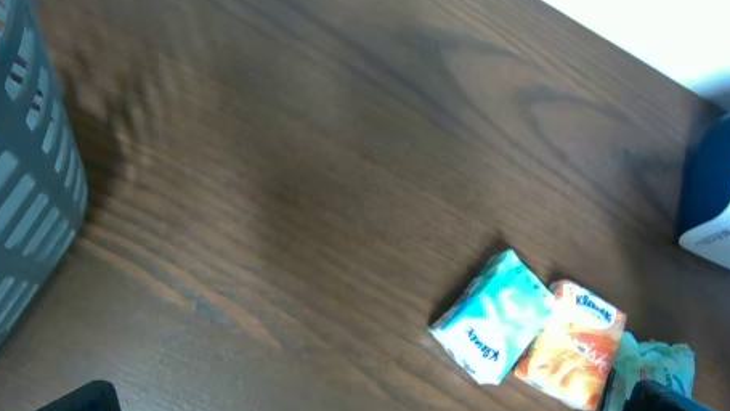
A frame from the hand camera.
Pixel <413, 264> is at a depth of 35.8 centimetres.
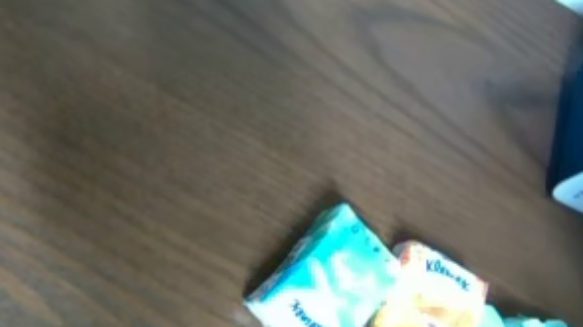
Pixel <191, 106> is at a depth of 36.8 centimetres.
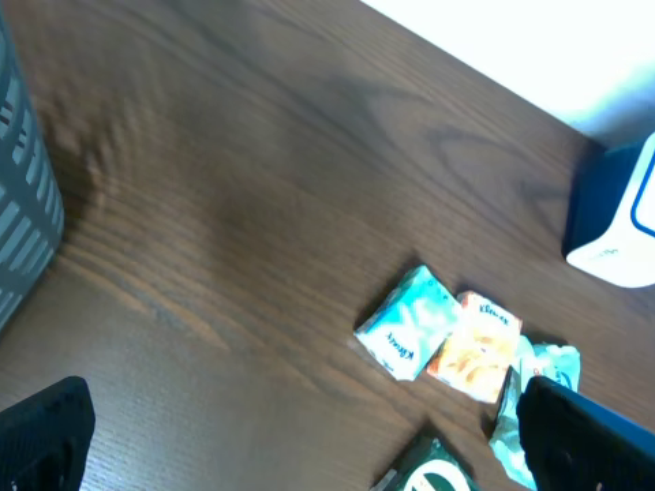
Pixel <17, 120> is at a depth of 16.5 centimetres.
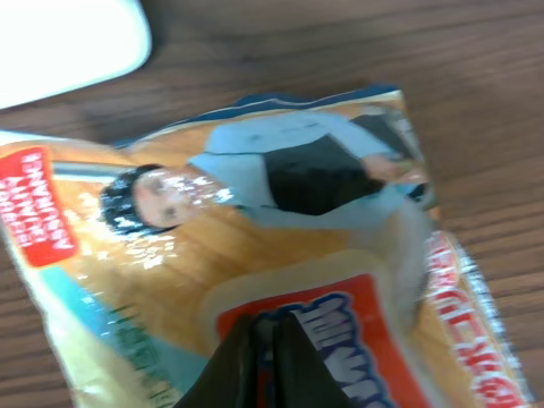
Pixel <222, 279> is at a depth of 9.0 centimetres.
